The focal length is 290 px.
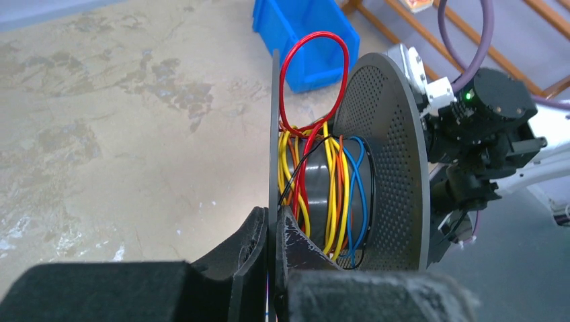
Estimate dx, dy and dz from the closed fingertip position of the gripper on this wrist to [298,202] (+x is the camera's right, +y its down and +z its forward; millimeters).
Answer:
(13, -3, 17)

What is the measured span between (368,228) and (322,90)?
535mm

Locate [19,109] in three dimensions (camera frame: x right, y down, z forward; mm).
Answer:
(-435, -87, 461)

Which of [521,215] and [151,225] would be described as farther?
[521,215]

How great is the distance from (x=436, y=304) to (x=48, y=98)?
0.628 m

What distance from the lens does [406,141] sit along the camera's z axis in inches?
5.38

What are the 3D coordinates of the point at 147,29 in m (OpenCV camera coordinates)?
(-0.294, -0.277, 0.592)

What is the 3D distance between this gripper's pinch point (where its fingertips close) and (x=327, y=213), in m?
0.037

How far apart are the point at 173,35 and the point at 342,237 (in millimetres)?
606

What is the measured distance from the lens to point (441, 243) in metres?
0.577

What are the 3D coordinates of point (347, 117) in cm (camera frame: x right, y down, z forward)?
(4.2, -3.3, 20.7)

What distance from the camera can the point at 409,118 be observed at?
0.445 feet

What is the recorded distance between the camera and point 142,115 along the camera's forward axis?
516 millimetres

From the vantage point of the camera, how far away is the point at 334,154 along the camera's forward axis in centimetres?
17.4

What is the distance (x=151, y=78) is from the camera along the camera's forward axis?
0.550 m

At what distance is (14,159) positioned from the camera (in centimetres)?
43.0

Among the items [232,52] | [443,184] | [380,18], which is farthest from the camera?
[380,18]

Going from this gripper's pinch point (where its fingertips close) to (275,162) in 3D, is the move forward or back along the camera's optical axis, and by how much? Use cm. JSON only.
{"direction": "back", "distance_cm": 2.7}

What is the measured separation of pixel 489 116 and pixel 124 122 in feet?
1.732

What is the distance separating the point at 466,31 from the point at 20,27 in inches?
35.31

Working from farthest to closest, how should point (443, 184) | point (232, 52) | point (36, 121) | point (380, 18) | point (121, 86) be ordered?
point (380, 18)
point (232, 52)
point (443, 184)
point (121, 86)
point (36, 121)

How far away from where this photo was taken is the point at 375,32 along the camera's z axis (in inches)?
31.47

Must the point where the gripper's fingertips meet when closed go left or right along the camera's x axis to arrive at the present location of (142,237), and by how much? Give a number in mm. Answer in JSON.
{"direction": "left", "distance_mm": 216}

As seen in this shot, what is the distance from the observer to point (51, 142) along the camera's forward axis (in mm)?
454

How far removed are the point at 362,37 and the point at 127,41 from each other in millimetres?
568

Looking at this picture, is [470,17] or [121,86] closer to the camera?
[121,86]

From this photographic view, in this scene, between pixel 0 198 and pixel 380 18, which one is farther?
pixel 380 18
